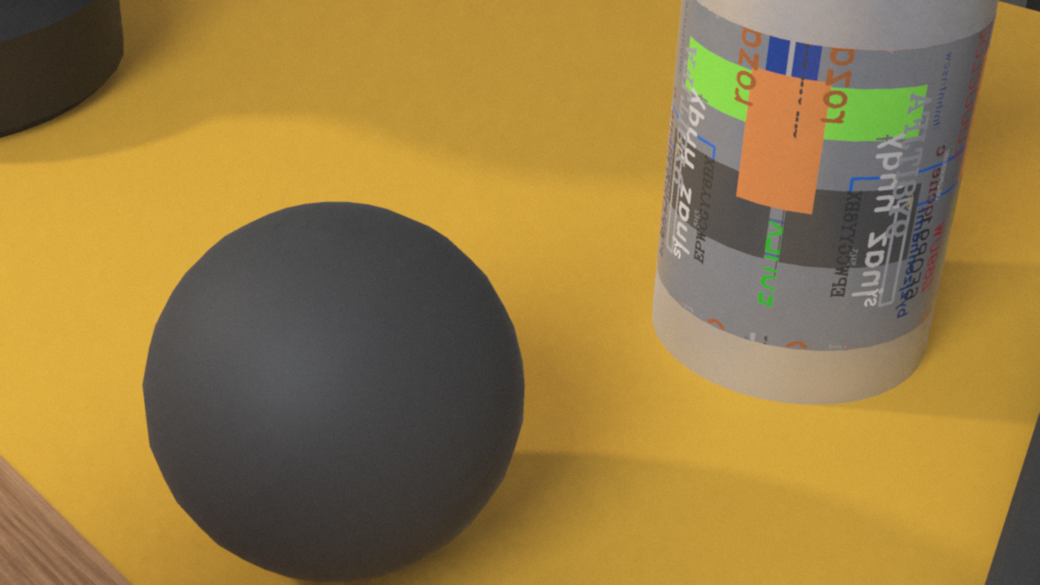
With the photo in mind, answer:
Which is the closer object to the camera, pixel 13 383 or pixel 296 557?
pixel 296 557

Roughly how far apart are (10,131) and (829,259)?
0.248 metres

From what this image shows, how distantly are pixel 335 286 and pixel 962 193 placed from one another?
243 mm

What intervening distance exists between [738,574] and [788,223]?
7.7 centimetres

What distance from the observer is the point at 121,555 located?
0.312 m

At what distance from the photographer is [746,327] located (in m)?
0.356

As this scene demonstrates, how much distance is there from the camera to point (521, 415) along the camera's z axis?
0.977 ft

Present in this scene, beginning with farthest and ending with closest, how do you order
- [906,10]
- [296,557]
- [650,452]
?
[650,452]
[906,10]
[296,557]

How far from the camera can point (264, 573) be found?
0.309 meters

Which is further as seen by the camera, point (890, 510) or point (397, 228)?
point (890, 510)

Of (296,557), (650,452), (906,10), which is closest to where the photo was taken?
(296,557)

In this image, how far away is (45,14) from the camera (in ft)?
1.490

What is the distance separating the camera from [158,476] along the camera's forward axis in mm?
333

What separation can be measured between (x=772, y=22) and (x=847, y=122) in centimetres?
2.6

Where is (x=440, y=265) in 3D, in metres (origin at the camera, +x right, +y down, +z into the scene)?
(-0.014, -0.005, 0.283)

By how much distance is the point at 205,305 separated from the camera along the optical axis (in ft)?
0.903

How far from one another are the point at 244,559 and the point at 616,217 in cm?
17.9

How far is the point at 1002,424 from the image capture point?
1.178 feet

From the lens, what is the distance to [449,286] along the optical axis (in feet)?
0.920

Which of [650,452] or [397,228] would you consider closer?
[397,228]

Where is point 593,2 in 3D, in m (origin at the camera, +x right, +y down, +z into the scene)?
(0.026, -0.104, 0.565)

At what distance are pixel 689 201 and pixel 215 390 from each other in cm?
13.0

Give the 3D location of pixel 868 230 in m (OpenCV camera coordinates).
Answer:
(0.075, -0.013, 0.339)
